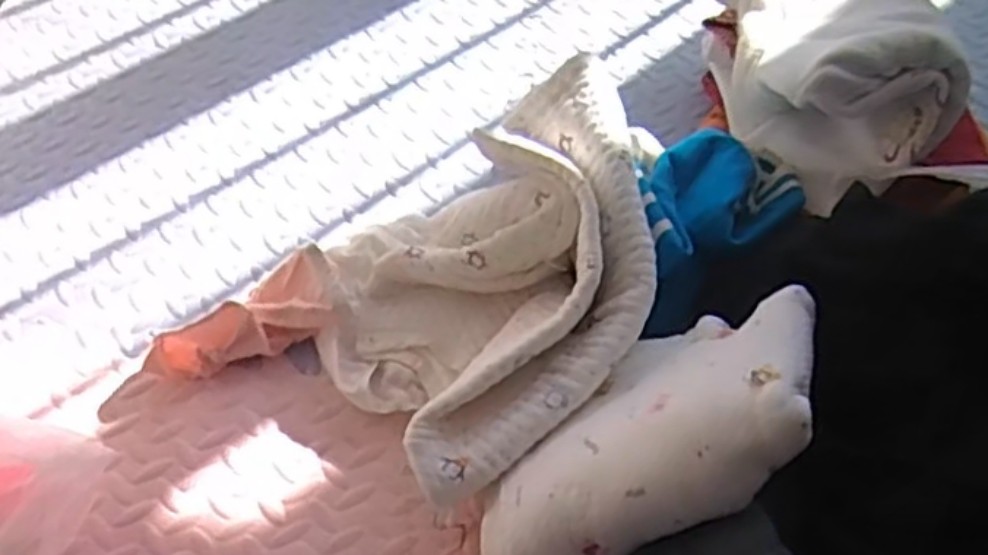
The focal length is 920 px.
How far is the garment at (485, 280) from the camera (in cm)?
66.9
